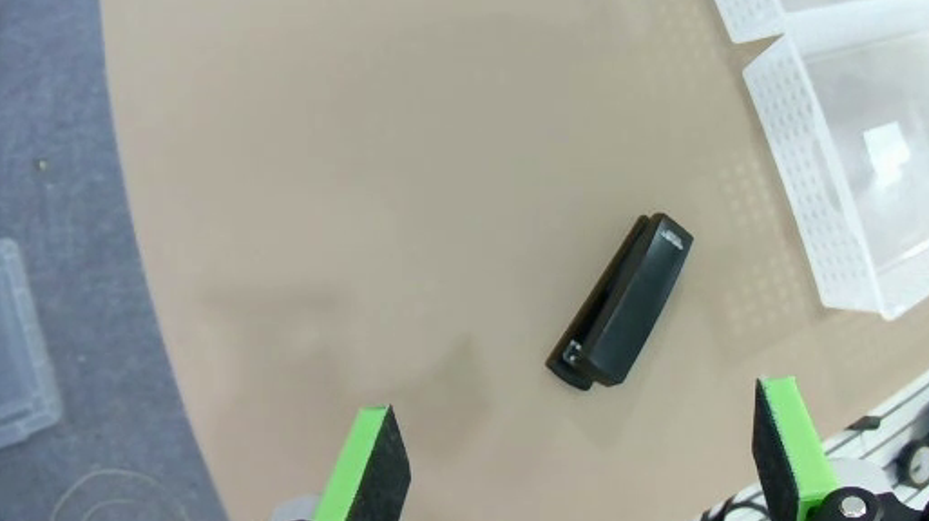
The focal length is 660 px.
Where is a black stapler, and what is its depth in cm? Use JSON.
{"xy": [605, 337], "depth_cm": 36.9}
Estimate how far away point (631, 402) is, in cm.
41.7
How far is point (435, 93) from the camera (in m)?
0.413
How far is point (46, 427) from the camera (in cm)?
102.4
